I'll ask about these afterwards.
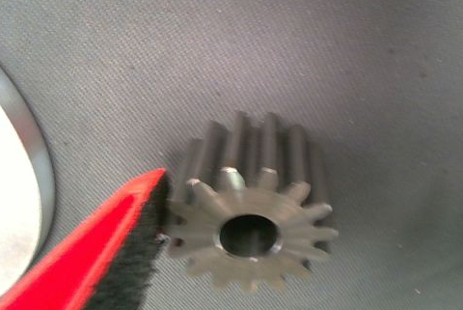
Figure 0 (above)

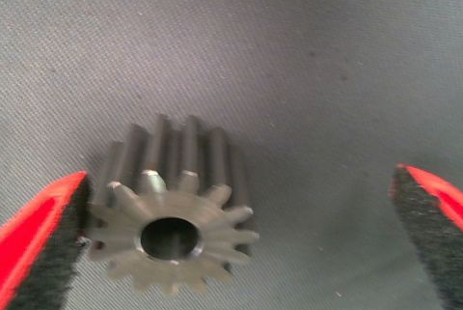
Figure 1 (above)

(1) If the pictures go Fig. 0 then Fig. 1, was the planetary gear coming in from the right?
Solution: yes
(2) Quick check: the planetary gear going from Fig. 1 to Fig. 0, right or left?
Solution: right
